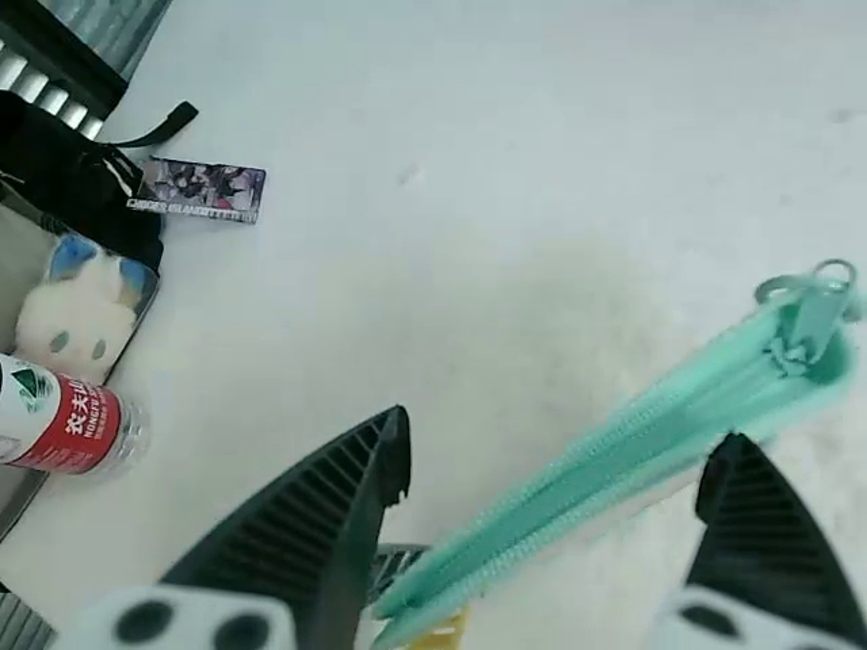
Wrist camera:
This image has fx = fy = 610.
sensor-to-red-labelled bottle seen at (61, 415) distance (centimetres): 39.8
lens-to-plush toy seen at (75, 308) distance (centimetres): 44.8
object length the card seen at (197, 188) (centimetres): 9.5
